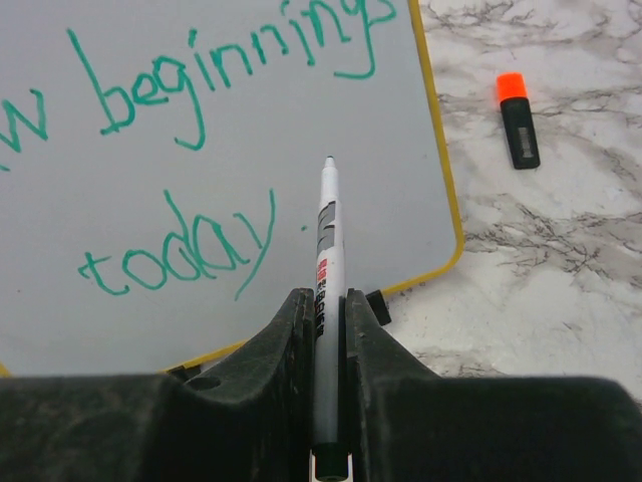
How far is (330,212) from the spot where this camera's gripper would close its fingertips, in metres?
0.04

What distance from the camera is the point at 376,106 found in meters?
0.26

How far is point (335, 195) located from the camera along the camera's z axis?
174mm

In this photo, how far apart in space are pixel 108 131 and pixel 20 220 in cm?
8.1

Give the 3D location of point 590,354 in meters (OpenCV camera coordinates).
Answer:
(0.208, 0.088, 0.321)

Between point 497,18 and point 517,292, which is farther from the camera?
point 497,18

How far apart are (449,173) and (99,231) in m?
0.23

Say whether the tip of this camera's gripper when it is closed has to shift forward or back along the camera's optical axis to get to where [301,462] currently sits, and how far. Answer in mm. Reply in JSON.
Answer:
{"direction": "back", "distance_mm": 51}

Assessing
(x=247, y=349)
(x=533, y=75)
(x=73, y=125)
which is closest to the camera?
(x=247, y=349)

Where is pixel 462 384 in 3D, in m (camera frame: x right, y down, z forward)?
(0.011, 0.011, 0.032)

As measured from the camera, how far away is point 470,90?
442 millimetres

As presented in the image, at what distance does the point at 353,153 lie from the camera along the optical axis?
27.4 cm

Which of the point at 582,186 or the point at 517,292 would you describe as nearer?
the point at 517,292

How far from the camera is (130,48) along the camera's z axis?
9.31 inches

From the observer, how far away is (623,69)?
1.401ft

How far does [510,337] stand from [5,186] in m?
0.36

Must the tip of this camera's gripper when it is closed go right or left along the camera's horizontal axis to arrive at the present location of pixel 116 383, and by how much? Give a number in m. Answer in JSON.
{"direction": "left", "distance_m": 0.020}

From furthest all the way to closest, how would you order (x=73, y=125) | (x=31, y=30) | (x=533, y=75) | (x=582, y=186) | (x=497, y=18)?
(x=497, y=18) > (x=533, y=75) > (x=582, y=186) > (x=73, y=125) > (x=31, y=30)

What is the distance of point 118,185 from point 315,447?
221mm

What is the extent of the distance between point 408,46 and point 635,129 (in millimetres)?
293

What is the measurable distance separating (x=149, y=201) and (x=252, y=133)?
0.254 ft

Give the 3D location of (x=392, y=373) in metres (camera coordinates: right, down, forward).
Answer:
(0.013, 0.024, 0.077)

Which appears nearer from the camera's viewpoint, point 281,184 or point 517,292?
point 281,184

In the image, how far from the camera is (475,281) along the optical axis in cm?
35.8

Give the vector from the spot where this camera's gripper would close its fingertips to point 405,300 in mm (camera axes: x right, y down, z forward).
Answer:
(67, 30, 211)

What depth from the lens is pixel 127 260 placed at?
29.3 centimetres

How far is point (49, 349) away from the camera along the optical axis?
1.043 feet
